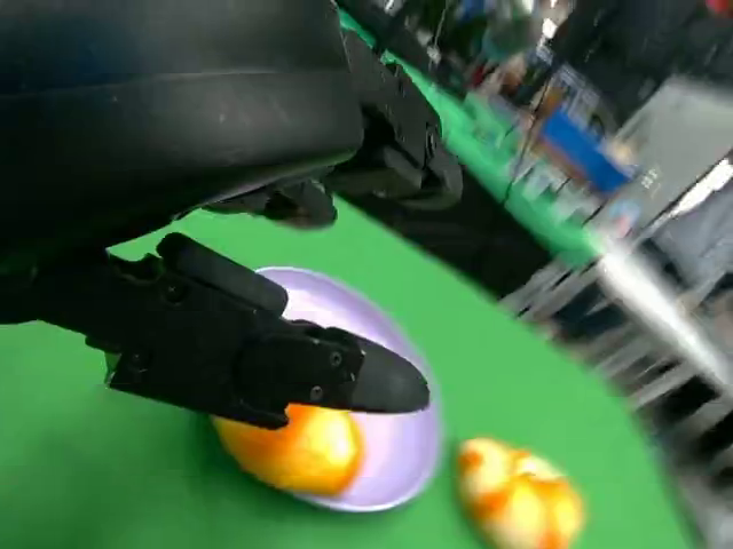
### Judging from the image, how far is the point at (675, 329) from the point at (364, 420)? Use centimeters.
The distance is about 122.8 centimeters.

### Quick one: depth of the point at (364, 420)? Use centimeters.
About 34.4 centimeters from the camera.

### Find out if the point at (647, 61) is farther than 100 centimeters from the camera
yes

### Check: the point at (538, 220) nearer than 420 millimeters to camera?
no

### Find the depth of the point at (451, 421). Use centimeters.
That's 41.5 centimeters.

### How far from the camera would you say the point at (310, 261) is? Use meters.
I'd say 0.461 meters.

